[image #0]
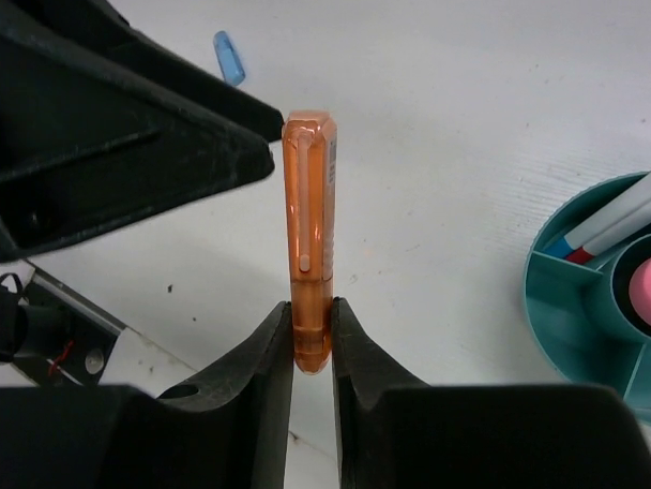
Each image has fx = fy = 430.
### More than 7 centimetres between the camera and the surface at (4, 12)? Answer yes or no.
Yes

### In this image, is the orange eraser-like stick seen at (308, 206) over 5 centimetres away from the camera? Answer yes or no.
Yes

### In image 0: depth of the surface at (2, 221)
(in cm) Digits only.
11.6

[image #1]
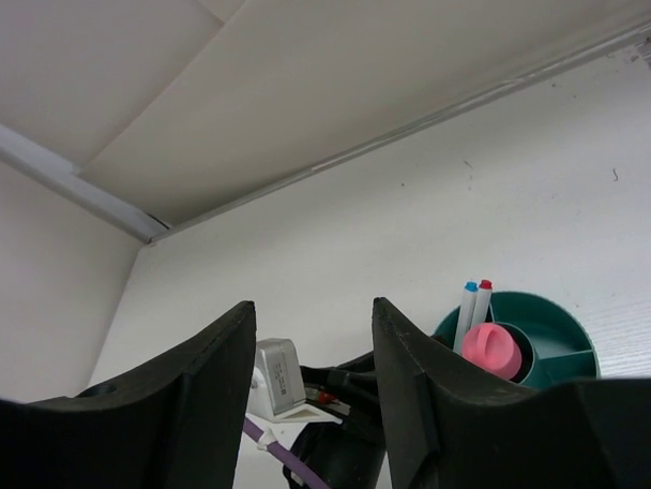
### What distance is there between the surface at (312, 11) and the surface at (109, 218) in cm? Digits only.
73.9

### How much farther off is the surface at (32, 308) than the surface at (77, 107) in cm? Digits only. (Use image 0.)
39.1

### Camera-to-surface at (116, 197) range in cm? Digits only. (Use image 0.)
12.9

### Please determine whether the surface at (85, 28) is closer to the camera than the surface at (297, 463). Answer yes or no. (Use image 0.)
Yes

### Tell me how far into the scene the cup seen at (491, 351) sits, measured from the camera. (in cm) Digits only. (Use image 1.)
32.6

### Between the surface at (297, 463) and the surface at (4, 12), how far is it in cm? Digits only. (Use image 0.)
39.8

